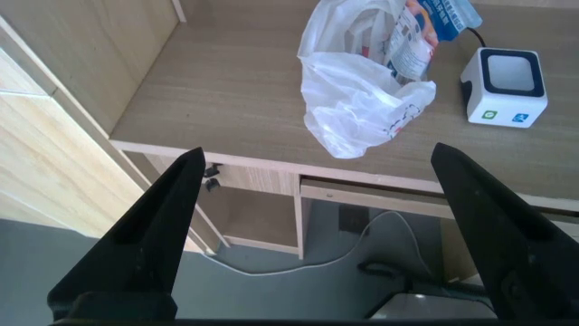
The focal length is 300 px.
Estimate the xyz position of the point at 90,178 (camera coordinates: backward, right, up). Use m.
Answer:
(-0.601, -0.390, -0.017)

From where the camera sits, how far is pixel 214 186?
1.734 ft

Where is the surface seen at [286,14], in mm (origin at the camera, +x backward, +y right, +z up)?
(-644, 0, 332)

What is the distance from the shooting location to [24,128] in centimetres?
46.9

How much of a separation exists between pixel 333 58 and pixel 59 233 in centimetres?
126.2

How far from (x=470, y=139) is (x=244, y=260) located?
2.674 ft

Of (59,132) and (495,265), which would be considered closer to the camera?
(495,265)

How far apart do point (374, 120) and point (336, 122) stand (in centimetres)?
5.1

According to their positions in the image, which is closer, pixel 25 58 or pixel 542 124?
pixel 25 58

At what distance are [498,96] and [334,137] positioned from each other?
249 mm

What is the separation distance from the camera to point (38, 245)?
1.141m

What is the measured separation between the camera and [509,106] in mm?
433

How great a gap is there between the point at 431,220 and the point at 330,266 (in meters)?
0.409

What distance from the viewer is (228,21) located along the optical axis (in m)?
0.638

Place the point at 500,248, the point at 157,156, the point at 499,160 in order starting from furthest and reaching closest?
the point at 157,156 → the point at 499,160 → the point at 500,248

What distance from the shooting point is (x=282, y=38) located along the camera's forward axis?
600mm

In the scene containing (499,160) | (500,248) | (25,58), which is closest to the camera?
(500,248)

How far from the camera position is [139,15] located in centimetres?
52.0

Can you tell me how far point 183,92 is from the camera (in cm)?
53.0

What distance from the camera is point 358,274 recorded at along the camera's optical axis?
1002 millimetres

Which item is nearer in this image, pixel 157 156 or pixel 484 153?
pixel 484 153

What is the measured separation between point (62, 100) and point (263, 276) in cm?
79.4

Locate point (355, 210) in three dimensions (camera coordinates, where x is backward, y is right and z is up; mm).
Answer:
(-1126, 258, -150)
